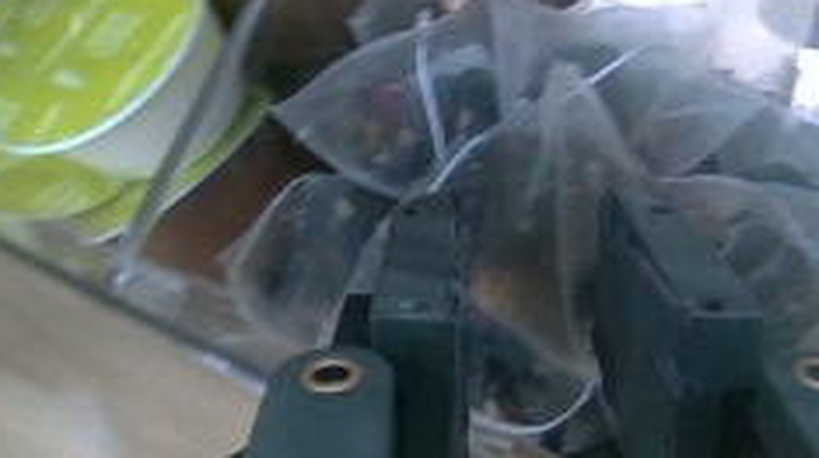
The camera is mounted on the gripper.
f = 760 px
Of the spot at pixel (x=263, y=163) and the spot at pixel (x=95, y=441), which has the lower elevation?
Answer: the spot at pixel (x=95, y=441)
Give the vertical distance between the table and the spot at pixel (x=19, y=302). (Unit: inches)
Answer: ~0.0 inches
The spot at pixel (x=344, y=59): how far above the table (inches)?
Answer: ~3.0 inches
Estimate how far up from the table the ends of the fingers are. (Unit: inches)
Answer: ~3.5 inches
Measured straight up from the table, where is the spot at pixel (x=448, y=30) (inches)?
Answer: ~3.3 inches
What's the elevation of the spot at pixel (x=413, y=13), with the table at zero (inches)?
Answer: ~3.3 inches
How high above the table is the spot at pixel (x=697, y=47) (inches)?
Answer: ~3.1 inches
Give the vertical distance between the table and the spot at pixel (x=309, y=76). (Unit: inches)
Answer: ~3.0 inches
